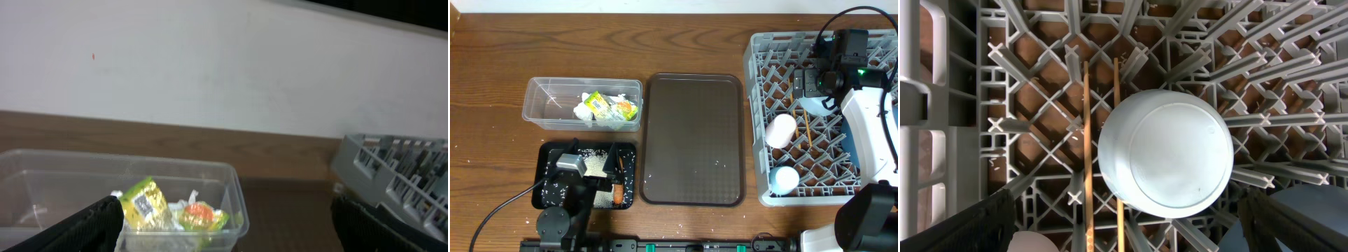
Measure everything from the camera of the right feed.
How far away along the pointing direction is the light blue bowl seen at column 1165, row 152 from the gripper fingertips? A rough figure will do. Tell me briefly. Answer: About 0.08 m along the axis.
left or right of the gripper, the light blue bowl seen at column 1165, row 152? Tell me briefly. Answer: Right, as far as I can tell.
